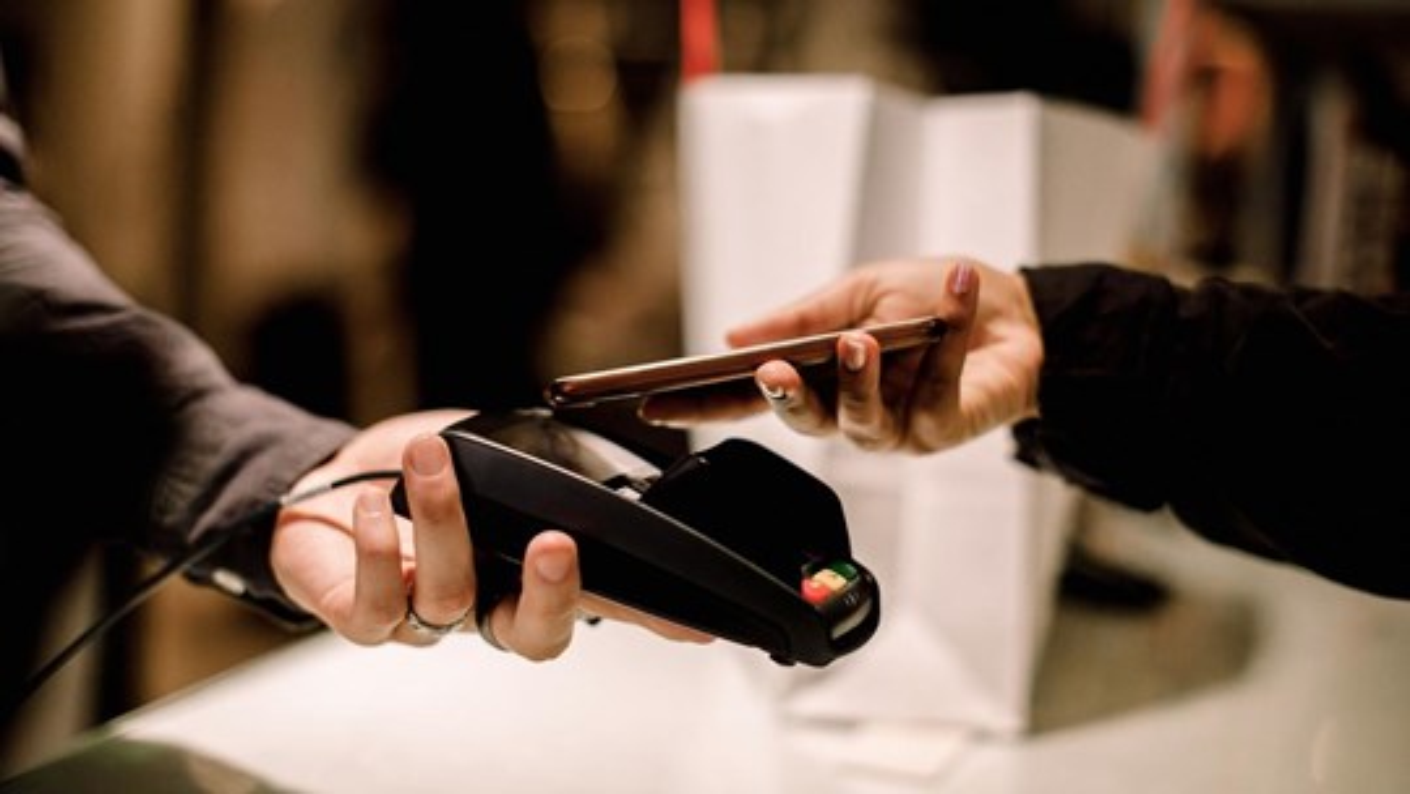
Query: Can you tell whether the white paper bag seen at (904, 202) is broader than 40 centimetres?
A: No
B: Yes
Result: A
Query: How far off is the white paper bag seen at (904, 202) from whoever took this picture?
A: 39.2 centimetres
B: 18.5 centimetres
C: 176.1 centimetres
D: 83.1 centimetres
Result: D
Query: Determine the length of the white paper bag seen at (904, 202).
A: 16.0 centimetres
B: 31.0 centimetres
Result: B
